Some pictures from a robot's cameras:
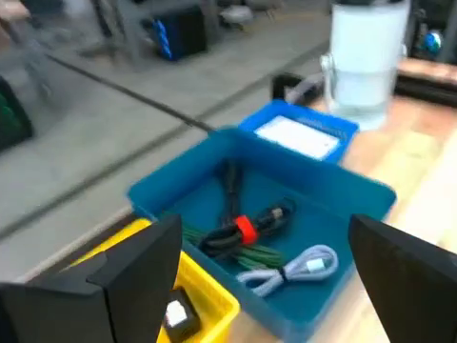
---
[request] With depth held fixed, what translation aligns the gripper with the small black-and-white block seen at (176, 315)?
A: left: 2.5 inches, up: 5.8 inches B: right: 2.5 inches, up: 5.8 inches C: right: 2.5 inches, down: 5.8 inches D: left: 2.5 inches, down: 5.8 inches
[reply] D: left: 2.5 inches, down: 5.8 inches
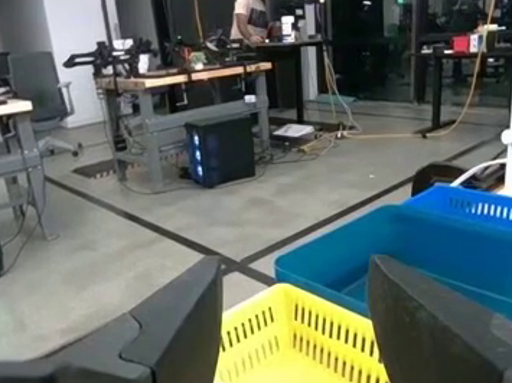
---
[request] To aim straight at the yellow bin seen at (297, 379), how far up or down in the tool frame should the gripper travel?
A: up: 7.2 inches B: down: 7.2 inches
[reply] B: down: 7.2 inches
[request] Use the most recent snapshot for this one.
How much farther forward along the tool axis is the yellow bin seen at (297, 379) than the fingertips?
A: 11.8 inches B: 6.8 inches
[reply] B: 6.8 inches
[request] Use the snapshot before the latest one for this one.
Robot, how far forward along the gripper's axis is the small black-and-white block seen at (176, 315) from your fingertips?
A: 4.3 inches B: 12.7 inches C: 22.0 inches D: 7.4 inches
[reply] A: 4.3 inches
